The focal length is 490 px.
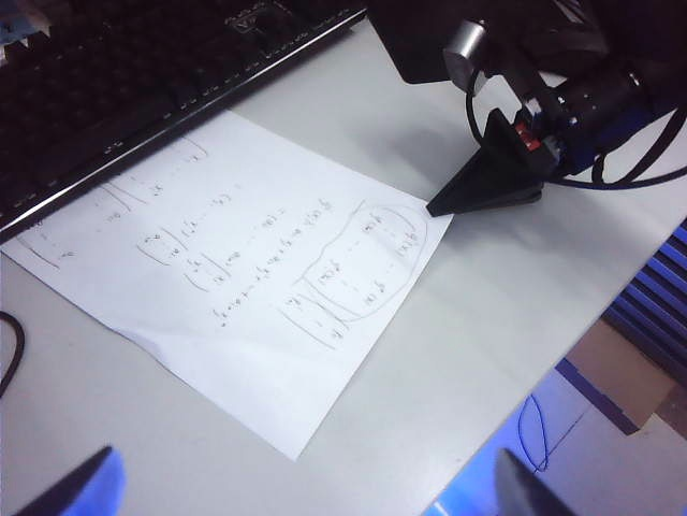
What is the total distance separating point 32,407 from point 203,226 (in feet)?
0.52

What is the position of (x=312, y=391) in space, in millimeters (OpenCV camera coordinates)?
(-25, 83, 306)

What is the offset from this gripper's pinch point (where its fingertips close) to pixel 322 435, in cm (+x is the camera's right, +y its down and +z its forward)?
(-0.9, 6.7, 19.7)

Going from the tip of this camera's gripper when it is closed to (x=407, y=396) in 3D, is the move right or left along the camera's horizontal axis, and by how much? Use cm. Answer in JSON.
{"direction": "right", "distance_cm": 4.4}

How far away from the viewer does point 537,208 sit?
1.371ft

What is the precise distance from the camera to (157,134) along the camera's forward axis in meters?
0.39

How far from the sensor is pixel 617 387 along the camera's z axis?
3.972 feet

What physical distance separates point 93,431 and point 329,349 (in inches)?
5.66

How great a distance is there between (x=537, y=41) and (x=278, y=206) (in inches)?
13.65

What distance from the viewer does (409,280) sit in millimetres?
361

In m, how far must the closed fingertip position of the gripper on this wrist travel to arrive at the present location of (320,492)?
0.20

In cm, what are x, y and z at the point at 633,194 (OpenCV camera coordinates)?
(25.3, -5.9, 44.2)

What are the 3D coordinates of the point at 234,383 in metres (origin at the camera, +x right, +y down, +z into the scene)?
(-0.073, 0.077, 0.303)

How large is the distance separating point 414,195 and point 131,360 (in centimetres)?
24.7

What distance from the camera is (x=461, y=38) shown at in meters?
0.36

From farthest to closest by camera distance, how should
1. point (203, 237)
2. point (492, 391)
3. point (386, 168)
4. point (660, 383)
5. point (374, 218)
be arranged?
point (660, 383) → point (386, 168) → point (374, 218) → point (203, 237) → point (492, 391)

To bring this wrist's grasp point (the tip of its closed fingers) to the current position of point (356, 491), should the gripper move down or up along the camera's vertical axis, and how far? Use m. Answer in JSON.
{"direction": "down", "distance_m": 0.093}

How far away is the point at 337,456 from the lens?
28.6cm

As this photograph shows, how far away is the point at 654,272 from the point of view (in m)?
1.08

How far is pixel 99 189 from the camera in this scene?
37.4cm

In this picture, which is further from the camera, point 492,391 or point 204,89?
point 204,89

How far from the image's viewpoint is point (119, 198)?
14.66 inches

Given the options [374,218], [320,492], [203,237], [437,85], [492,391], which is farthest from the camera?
[437,85]

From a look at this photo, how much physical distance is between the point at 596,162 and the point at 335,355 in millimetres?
244

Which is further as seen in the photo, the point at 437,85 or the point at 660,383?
the point at 660,383

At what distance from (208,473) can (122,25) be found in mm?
366

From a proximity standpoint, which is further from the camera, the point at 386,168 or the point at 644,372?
the point at 644,372
